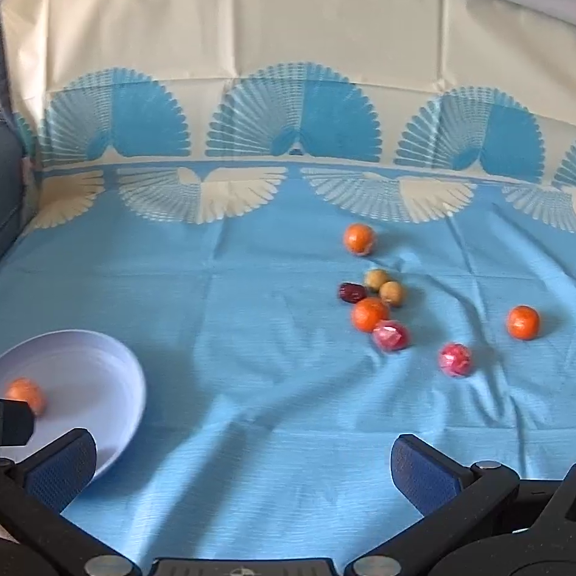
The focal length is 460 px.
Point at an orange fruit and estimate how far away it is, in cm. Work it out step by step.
Location: (371, 312)
Edges: (354, 325), (383, 302)
Apparent size = sqrt((383 - 354)**2 + (325 - 302)**2) = 37 px
Real size ~ 3.8 cm
Distance from the camera = focal length * real size / apparent size = 460 * 3.8 / 37 = 47.2 cm
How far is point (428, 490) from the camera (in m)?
0.104
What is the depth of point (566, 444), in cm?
33.0
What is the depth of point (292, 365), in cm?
43.6
